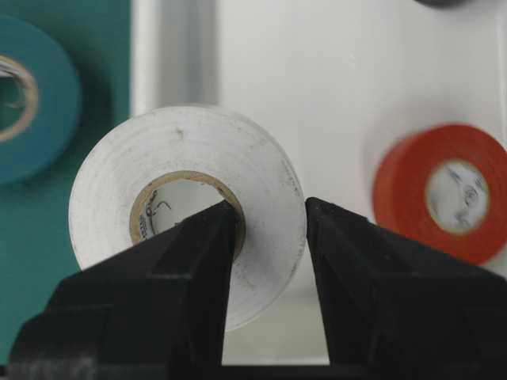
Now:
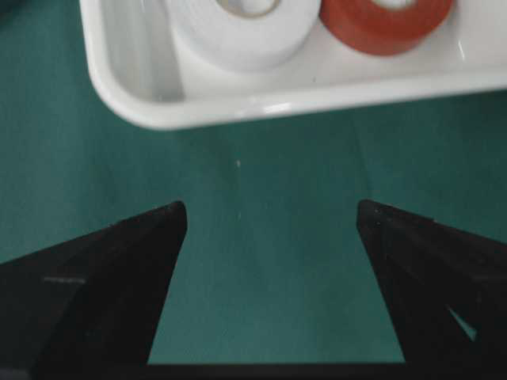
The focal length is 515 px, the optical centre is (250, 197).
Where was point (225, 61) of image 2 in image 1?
hidden
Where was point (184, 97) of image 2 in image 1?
hidden
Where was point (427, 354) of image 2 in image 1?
on the gripper
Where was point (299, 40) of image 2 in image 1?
hidden
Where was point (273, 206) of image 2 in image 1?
out of view
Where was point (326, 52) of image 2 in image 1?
hidden
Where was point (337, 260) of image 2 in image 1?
out of view
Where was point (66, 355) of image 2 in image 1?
on the gripper
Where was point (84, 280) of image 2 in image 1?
on the gripper
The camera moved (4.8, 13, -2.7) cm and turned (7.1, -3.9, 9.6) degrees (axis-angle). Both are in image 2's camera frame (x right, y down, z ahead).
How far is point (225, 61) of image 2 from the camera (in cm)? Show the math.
Match in image 1: hidden, so can't triangulate
Depth by eye ≈ 26.8 cm
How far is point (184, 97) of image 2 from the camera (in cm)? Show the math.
Match in image 1: hidden, so can't triangulate
Depth by eye ≈ 26.3 cm
